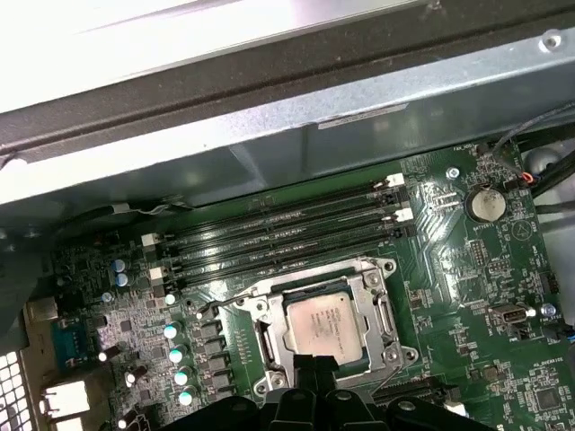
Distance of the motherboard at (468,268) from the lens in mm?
Roughly 217mm from the viewpoint.
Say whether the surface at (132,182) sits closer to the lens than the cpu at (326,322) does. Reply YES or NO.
YES
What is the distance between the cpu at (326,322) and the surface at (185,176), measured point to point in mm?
About 119mm, straight-line.
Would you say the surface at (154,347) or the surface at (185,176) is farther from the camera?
The surface at (154,347) is further away.
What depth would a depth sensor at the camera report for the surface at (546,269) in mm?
Somewhere near 215mm.
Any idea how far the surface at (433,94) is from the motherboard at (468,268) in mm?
Approximately 173mm.
